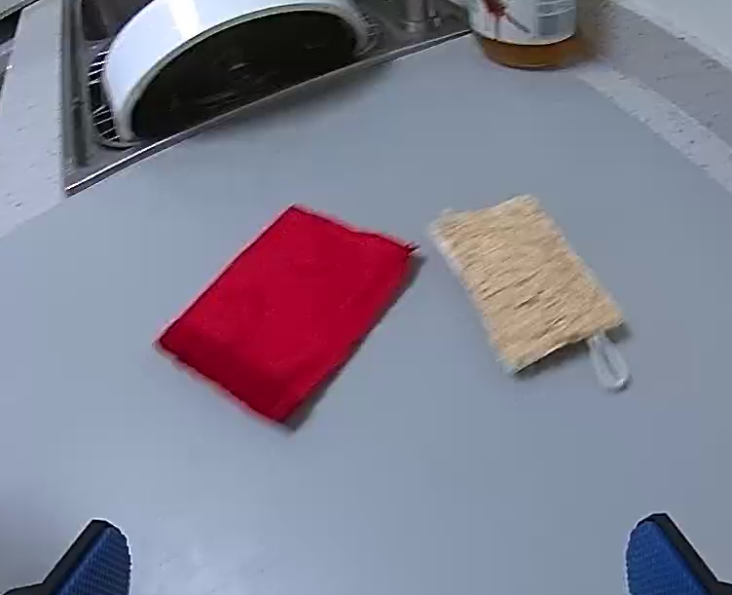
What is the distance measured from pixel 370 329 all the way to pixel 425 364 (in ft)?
0.119

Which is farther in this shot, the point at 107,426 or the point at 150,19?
the point at 150,19

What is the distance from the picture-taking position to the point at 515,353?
0.274 meters

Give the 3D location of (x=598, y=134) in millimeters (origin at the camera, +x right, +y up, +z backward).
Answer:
(162, 117, -390)

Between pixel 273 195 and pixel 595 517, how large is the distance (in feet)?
0.914

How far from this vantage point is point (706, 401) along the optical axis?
253 millimetres

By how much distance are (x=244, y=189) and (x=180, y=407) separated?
0.551ft

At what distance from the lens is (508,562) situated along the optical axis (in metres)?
0.223

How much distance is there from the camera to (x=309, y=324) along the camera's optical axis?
0.310m

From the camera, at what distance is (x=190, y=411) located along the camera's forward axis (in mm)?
293

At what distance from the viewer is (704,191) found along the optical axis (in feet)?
1.127

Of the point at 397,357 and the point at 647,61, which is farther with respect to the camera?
the point at 647,61

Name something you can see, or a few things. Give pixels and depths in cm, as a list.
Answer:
- scrubber (526,297): 28.4 cm
- cloth (292,312): 31.6 cm

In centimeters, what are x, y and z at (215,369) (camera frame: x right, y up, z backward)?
(-7.6, -3.6, -29.6)

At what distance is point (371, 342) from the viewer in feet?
0.998

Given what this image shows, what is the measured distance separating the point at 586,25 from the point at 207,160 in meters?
0.331

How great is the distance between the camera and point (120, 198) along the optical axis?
16.69 inches

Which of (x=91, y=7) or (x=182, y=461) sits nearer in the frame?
(x=182, y=461)
